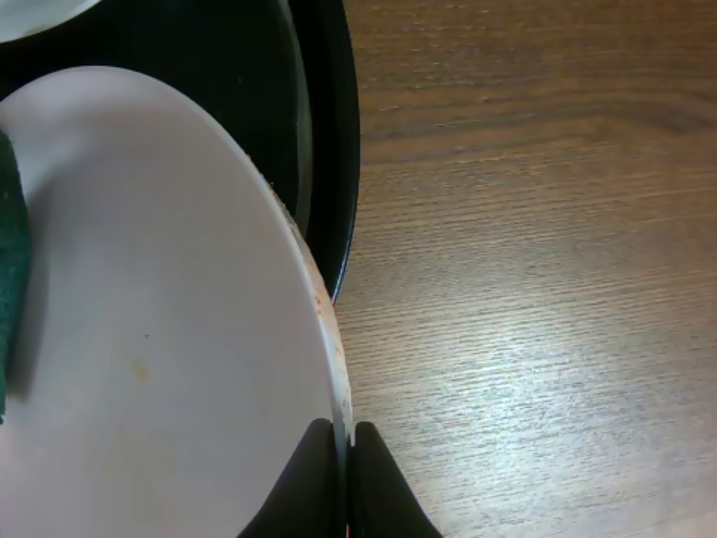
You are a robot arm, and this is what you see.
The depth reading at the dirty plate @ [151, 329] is 4.9 inches.
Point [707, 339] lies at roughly 10.0 inches from the camera.
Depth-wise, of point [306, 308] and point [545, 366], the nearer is point [306, 308].
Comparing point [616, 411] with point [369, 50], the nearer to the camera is point [369, 50].
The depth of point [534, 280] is 8.9 inches.
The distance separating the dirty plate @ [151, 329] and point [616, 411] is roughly 9.2 inches.
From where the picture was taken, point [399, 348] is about 8.7 inches away.
